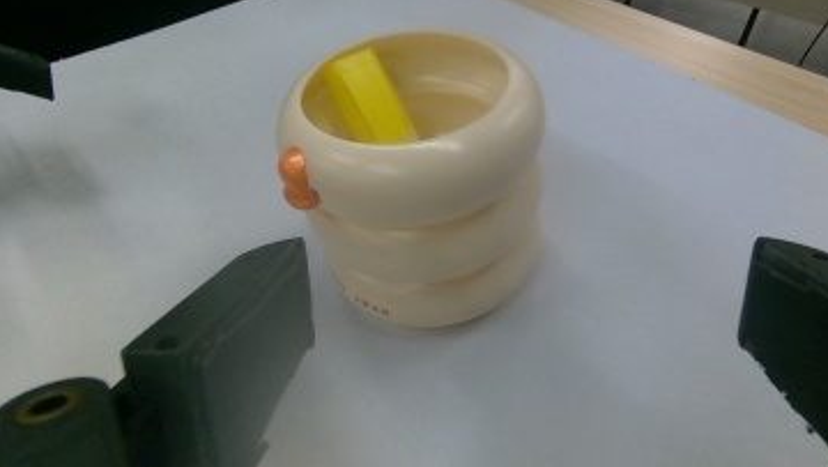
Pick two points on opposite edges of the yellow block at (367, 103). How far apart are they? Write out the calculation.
Real span ≈ 2.2 cm
Opposite edges: (346, 114), (394, 90)
Span in pixels = sqrt((394 - 346)^2 + (114 - 90)^2) = 54 px
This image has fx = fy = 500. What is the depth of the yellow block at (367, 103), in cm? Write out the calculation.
Depth = focal length * real span / span in pixels = 500 * 2.2 / 54 = 20.4 cm
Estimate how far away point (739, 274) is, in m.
0.235
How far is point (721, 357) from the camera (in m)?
0.207
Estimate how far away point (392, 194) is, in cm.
15.9
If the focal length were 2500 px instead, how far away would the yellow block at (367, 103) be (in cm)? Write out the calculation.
Depth = focal length * real span / span in pixels = 2500 * 2.2 / 54 = 101.9 cm
